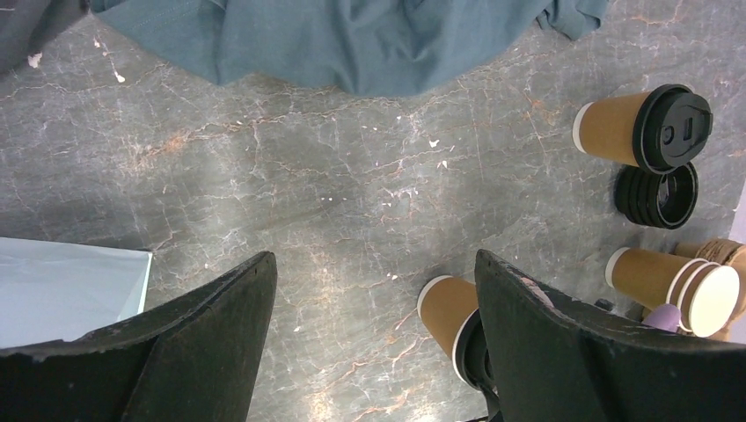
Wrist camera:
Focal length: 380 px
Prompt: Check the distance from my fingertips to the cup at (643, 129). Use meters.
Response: 0.346 m

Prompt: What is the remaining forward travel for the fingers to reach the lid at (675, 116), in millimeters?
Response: 216 mm

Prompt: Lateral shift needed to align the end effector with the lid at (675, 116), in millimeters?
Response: right by 286 mm

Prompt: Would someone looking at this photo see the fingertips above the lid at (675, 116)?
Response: no

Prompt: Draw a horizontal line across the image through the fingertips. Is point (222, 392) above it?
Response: no

